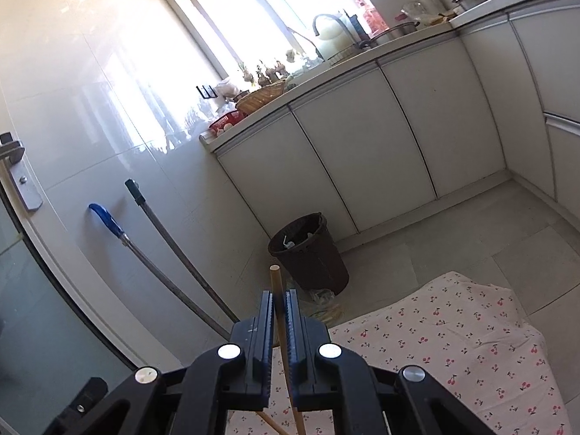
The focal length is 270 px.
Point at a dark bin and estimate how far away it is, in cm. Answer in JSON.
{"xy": [315, 264], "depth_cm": 100.5}
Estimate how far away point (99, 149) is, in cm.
61.8
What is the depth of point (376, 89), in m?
0.881
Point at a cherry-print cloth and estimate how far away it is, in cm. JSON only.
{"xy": [459, 329], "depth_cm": 36.8}
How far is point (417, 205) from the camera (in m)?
1.086
